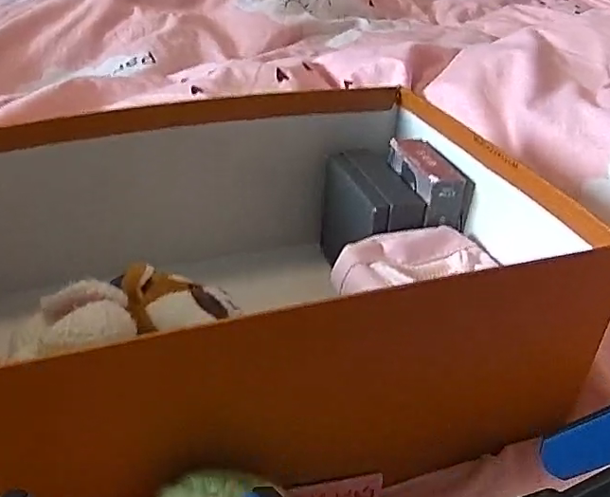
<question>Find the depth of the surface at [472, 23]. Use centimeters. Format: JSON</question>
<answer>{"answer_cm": 103.9}</answer>
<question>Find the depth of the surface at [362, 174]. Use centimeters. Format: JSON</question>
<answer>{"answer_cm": 43.2}</answer>
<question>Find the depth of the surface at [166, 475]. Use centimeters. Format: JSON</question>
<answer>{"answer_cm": 24.7}</answer>
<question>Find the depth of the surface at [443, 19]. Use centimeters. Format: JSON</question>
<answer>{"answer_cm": 106.0}</answer>
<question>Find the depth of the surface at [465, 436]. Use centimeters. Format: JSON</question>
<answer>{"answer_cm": 31.8}</answer>
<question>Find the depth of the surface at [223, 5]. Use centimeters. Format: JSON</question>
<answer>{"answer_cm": 89.8}</answer>
